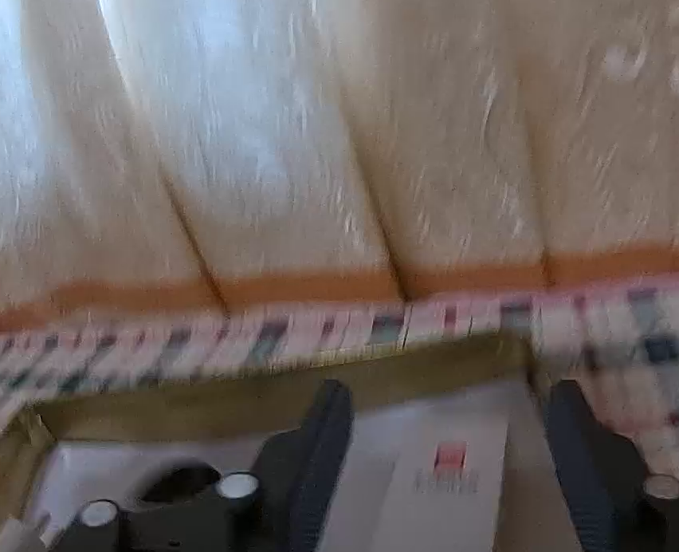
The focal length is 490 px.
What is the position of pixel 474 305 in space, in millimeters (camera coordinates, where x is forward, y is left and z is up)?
(314, -89, -20)

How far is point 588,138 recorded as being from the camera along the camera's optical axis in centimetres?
24.8

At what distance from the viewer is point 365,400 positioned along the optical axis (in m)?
0.23

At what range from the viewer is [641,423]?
0.632 ft

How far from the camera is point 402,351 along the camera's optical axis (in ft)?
0.74

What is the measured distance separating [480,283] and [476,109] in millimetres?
119

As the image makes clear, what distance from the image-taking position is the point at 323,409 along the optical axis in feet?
0.35

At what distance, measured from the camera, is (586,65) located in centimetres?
22.5

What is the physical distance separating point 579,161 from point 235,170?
219 millimetres

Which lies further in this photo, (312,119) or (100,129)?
(100,129)

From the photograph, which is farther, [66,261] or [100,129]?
[66,261]

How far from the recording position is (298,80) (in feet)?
0.89

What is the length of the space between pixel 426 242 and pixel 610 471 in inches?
9.94

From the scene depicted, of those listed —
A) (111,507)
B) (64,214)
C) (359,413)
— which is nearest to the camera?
(111,507)

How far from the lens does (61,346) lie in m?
0.41

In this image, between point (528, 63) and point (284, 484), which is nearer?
point (284, 484)

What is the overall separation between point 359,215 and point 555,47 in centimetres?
16.0

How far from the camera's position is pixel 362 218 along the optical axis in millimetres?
318

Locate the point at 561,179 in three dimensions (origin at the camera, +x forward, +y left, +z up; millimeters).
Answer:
(269, -132, 59)

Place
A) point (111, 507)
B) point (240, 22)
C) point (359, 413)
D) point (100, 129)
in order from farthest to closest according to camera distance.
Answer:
point (100, 129) → point (240, 22) → point (359, 413) → point (111, 507)

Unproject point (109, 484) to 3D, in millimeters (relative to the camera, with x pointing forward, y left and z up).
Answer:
(230, 131, -111)

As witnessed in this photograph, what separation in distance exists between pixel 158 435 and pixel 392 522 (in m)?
0.15
